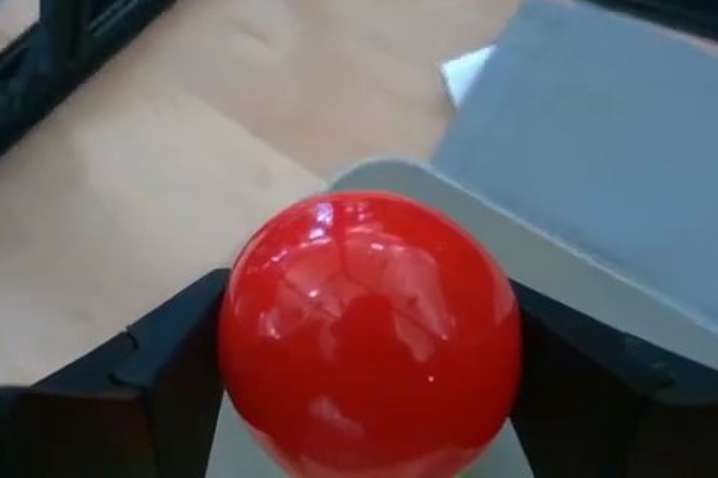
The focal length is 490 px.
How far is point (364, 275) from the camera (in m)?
0.073
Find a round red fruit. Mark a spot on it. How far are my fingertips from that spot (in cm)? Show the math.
Where the fingertips would meet: pixel (366, 298), depth ≈ 11.0 cm
Round red fruit: pixel (361, 330), depth ≈ 7.0 cm
Ahead = object depth − fingertip depth = 7.0 − 11.0 = -4.0 cm
Right of the fingertips ≈ -0.4 cm
Down from the fingertips ≈ -0.2 cm
Total distance = √(ahead² + right² + down²) = √((-4.0)² + (-0.4)² + (-0.2)²) = 4.0 cm
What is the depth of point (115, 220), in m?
0.293
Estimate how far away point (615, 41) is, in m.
0.247
